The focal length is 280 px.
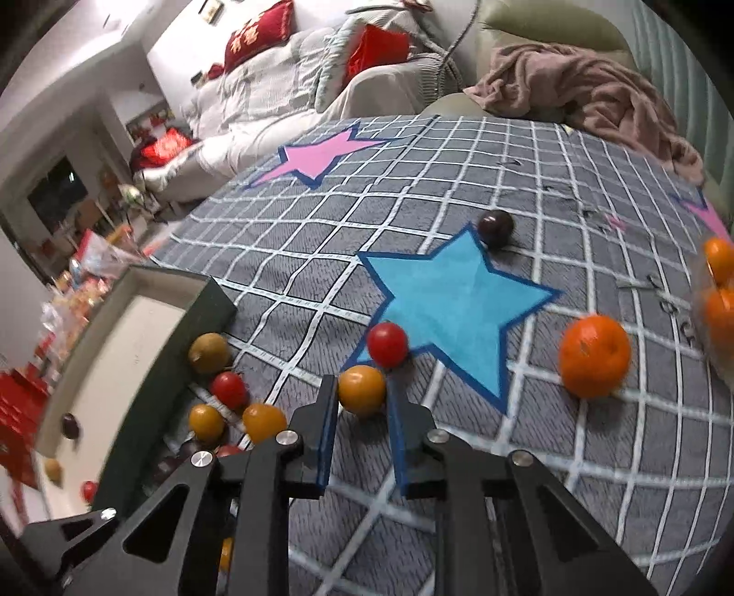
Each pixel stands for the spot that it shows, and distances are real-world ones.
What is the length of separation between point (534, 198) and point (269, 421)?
0.253 m

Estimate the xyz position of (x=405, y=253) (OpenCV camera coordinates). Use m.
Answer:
(0.031, -0.040, 0.187)

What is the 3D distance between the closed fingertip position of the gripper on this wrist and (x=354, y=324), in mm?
44

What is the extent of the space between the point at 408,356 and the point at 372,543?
9.3cm

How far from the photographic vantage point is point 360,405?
4.42 inches

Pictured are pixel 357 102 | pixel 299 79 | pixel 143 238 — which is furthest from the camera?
pixel 143 238

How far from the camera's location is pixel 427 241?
190mm

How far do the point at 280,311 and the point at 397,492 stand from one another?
0.132m

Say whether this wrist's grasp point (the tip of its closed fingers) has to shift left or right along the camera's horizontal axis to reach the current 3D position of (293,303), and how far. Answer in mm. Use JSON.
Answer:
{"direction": "left", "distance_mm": 45}

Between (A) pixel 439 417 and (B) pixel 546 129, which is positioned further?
(B) pixel 546 129

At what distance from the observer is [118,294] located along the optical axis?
250mm

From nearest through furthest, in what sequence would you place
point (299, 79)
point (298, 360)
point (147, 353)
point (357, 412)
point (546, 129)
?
point (357, 412), point (298, 360), point (147, 353), point (546, 129), point (299, 79)

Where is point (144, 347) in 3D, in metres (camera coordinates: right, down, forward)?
(-0.197, 0.031, 0.202)

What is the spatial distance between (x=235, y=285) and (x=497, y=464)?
219mm

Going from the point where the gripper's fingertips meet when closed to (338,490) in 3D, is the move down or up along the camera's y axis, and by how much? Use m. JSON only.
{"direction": "down", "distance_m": 0.043}

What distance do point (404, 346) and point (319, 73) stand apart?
1198 mm

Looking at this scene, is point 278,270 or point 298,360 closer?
point 298,360

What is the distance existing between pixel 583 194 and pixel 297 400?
290 mm

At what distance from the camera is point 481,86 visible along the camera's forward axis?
525mm

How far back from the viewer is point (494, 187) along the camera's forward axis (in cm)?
21.4

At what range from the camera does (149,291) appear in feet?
0.841

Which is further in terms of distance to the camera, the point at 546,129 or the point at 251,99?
the point at 251,99

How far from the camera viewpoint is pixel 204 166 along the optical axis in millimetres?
1305

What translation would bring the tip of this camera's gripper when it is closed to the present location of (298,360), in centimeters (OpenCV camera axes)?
(-3.6, -0.9, 2.9)

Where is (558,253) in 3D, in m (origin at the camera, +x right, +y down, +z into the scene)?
(0.135, -0.040, 0.154)

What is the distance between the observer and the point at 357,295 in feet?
0.570

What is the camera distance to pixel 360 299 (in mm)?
171
